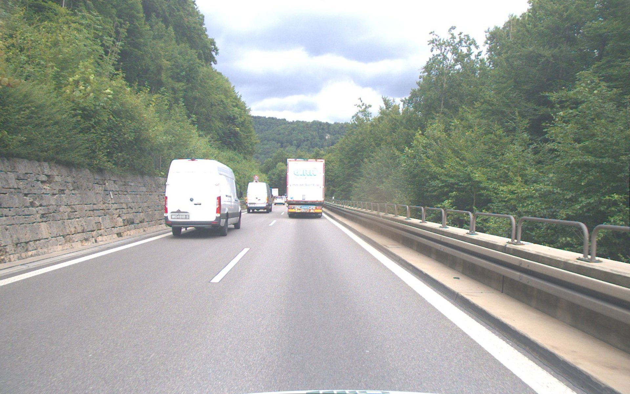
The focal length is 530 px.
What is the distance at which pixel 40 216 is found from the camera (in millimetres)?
12950

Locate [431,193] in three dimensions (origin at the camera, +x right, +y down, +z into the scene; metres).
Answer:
(6.39, -0.02, 30.50)

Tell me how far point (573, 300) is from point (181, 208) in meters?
13.4

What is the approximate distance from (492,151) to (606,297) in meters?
23.0

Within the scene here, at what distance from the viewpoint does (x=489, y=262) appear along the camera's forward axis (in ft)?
27.3

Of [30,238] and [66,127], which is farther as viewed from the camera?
[66,127]

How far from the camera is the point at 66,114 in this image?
48.7ft

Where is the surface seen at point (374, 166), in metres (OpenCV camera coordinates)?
(6.38, -2.99, 61.89)

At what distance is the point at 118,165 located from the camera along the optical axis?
64.1 feet

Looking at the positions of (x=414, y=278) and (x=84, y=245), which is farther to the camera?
(x=84, y=245)

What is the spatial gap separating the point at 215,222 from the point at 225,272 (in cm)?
691

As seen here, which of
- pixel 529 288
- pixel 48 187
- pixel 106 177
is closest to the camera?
pixel 529 288

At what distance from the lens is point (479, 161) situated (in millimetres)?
29955

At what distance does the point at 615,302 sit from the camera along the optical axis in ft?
16.5

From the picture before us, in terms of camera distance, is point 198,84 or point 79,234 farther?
point 198,84

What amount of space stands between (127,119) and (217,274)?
12.1 m

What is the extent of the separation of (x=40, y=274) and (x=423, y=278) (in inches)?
284

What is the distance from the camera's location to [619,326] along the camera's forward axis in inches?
201

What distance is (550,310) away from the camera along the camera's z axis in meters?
6.53

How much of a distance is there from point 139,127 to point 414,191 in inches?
817

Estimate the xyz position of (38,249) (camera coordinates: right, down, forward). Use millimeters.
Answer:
(-6641, 1238, 12488)

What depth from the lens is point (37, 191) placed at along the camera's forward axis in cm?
1315

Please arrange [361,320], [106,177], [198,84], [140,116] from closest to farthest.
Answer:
[361,320] < [106,177] < [140,116] < [198,84]
